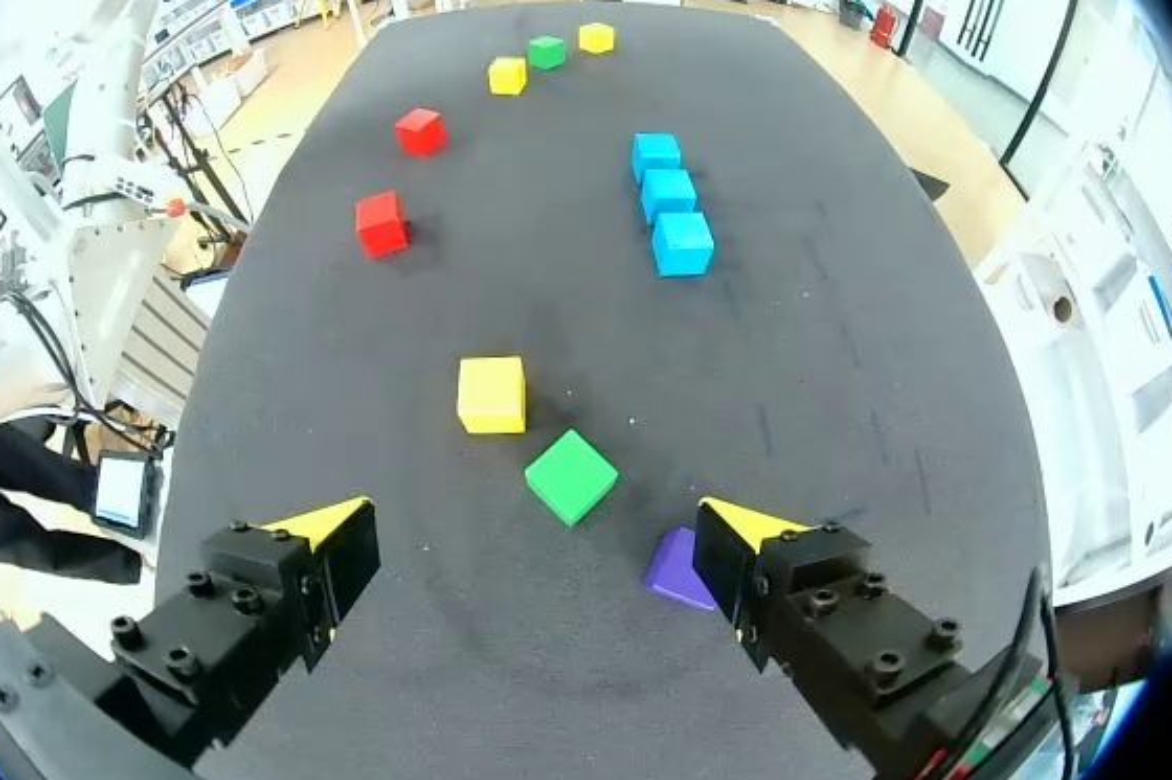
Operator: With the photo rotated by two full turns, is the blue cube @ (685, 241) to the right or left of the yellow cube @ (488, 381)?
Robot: right
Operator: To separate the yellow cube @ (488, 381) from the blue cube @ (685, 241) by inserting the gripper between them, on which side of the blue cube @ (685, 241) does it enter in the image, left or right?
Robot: left
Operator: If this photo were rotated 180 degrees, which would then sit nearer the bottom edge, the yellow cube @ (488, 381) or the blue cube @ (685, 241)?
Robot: the blue cube
